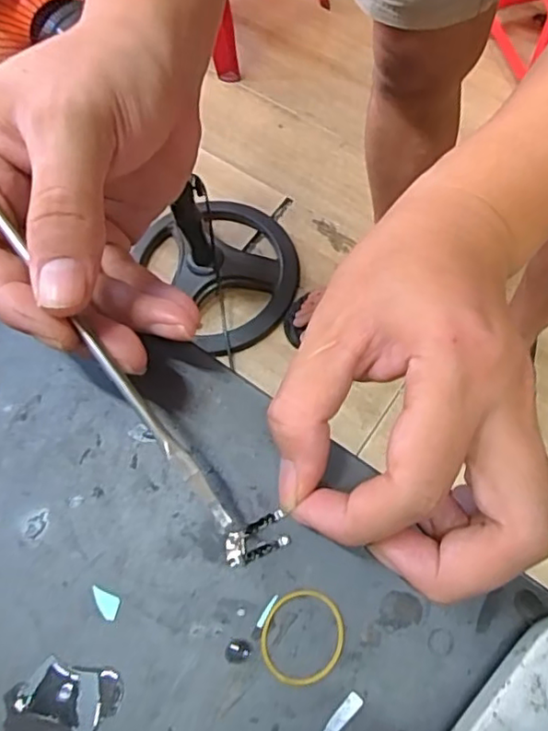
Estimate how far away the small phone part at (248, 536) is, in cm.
21.6
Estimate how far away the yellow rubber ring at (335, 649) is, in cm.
20.3
